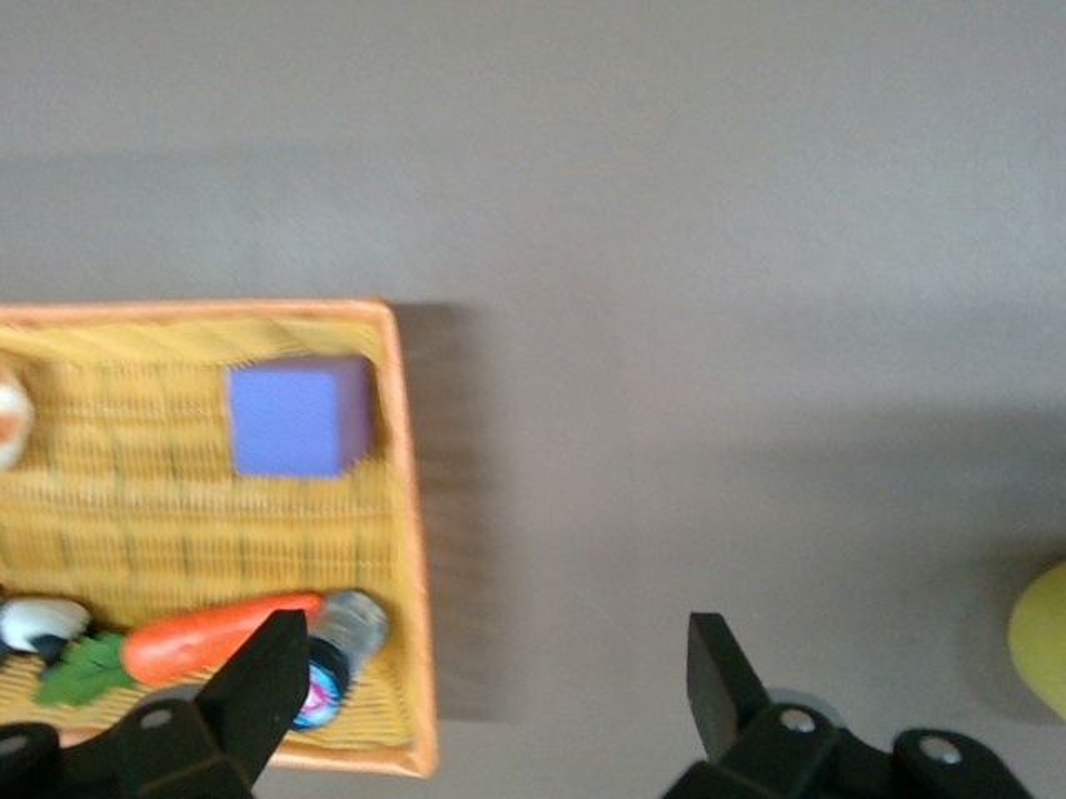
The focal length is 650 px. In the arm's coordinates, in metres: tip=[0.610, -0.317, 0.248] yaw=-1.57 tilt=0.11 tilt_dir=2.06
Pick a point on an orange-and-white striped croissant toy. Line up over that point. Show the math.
Orange-and-white striped croissant toy: at (17, 408)
Spot straight below the gripper: (560, 450)
Offset right in the picture ≈ -0.345 m
Offset up in the picture ≈ 0.032 m
Picture right, in the arm's axes = (cos(yaw), sin(yaw)) = (cos(-1.57), sin(-1.57)) = (0.001, -1.000)
Picture up, in the arm's axes = (-sin(yaw), cos(yaw)) = (1.000, 0.001)
Move = offset right * picture right + offset up * picture up = -0.345 * (0.001, -1.000) + 0.032 * (1.000, 0.001) = (0.032, 0.345) m
New position = tip + move = (0.610, -0.317) + (0.032, 0.345) = (0.642, 0.028) m
Distance to move = sqrt(0.032^2 + 0.345^2) = 0.346 m
Lined up before the move (within 0.02 m)? 0.346 >= 0.02, so no
